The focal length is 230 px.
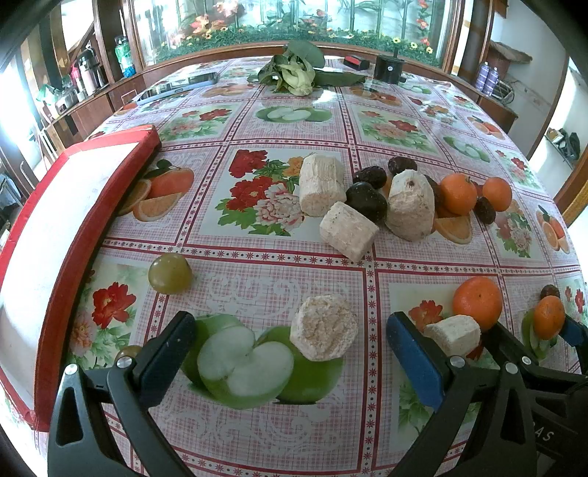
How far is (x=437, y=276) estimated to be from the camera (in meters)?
0.123

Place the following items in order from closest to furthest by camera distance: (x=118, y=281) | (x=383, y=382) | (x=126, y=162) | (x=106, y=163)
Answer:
(x=383, y=382), (x=118, y=281), (x=126, y=162), (x=106, y=163)

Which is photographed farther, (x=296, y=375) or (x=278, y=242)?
(x=278, y=242)

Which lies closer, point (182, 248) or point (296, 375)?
point (296, 375)

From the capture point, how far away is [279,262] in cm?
12.8

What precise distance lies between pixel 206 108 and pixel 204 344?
291 millimetres

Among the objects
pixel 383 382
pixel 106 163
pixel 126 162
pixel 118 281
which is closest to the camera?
pixel 383 382

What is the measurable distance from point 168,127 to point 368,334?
0.993 feet

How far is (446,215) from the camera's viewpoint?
151 mm

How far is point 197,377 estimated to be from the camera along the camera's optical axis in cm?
9.3

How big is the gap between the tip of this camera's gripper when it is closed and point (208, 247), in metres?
0.063

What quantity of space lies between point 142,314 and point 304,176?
13.1 cm

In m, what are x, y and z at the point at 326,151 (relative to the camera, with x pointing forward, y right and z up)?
(0.185, 0.030, 0.085)

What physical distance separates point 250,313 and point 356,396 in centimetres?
6.9

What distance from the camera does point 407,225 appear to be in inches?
5.00

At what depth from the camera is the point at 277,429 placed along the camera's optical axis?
80mm

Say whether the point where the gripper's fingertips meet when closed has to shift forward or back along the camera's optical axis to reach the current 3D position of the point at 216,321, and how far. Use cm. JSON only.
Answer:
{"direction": "back", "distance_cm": 2.1}

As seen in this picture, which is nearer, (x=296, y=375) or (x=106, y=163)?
(x=296, y=375)

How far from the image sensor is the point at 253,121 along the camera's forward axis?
21.6 cm

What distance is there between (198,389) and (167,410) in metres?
0.023

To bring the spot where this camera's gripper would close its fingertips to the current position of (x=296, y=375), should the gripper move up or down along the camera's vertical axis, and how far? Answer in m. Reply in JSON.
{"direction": "down", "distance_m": 0.026}

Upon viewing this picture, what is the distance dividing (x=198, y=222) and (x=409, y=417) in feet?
0.569

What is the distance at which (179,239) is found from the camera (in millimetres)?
136

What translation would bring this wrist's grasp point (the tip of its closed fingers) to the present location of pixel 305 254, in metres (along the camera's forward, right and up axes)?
(0.000, 0.008, 0.031)

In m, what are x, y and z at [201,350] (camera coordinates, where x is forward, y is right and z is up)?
(0.101, -0.046, -0.052)

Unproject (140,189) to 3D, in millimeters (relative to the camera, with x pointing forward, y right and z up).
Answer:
(166, -135, 53)

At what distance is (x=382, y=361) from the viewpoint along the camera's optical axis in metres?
0.098
